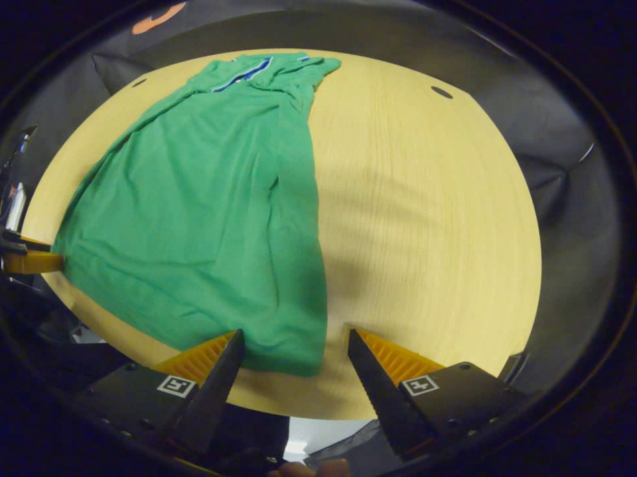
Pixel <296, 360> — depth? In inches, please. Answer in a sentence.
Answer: The camera sees pixel <296, 360> at a depth of 5.5 inches.
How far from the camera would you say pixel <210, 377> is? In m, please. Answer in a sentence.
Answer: The range from the camera to pixel <210, 377> is 0.074 metres.
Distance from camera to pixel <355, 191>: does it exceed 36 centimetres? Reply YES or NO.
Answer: NO
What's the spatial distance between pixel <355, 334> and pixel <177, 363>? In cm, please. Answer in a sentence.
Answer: The straight-line distance between pixel <355, 334> and pixel <177, 363> is 12.2 centimetres.
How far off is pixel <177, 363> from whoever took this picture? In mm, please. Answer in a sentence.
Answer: Relative to the camera, pixel <177, 363> sits at a depth of 77 millimetres.
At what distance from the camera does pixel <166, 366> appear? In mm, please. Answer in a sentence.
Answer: Looking through the camera, pixel <166, 366> is about 70 millimetres away.
